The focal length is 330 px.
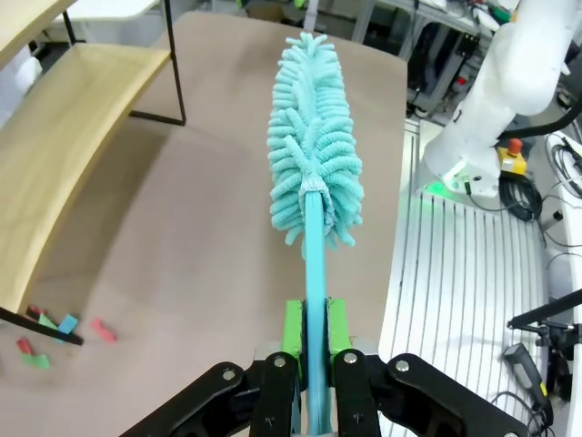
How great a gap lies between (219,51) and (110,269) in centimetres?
51.8

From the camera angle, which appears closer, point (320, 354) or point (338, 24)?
point (320, 354)

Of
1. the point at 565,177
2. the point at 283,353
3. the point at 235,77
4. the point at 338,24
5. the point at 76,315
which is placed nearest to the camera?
the point at 283,353

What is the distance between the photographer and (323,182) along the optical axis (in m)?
0.17

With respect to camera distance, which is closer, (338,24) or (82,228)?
(82,228)

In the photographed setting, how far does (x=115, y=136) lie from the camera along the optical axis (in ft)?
1.72

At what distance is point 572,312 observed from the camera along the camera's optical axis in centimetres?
53.4

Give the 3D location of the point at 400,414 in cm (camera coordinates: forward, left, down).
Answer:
(9.4, -3.5, 6.3)

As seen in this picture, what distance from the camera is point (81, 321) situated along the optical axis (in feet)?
1.26

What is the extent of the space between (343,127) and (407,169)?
613 millimetres

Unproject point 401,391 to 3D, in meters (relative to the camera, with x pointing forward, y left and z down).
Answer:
(0.092, -0.034, 0.053)

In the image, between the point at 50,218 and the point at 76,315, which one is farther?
the point at 76,315

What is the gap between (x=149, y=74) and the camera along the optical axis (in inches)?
14.98

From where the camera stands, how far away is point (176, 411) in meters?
0.08

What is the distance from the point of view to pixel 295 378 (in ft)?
0.33

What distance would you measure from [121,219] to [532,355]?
86.8cm

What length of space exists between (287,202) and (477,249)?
65.3cm

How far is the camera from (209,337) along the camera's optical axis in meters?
0.40

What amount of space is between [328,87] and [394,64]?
2.023ft

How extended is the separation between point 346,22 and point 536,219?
245.5 centimetres

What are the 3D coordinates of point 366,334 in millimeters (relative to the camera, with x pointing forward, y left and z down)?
(431, -97, 151)

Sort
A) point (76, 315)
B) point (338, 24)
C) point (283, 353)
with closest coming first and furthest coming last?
point (283, 353), point (76, 315), point (338, 24)

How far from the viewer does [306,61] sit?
230mm
